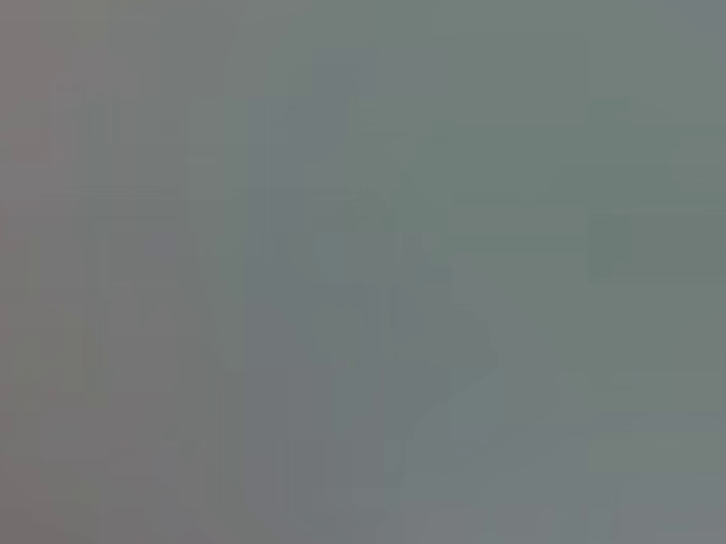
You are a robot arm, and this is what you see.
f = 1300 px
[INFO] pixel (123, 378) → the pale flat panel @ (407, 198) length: 130 millimeters
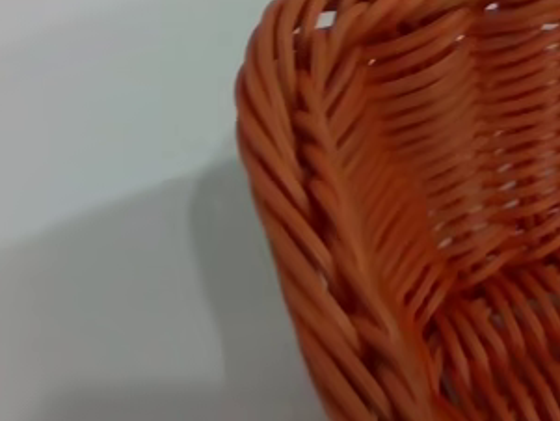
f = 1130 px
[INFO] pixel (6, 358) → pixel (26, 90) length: 87 millimeters
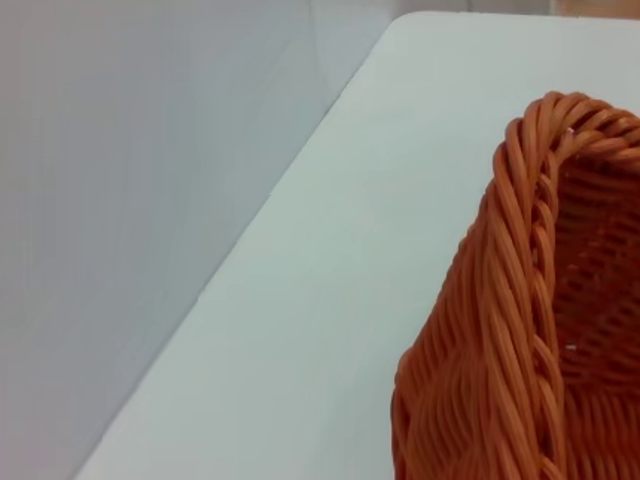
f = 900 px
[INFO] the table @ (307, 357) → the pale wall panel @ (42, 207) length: 178 millimeters
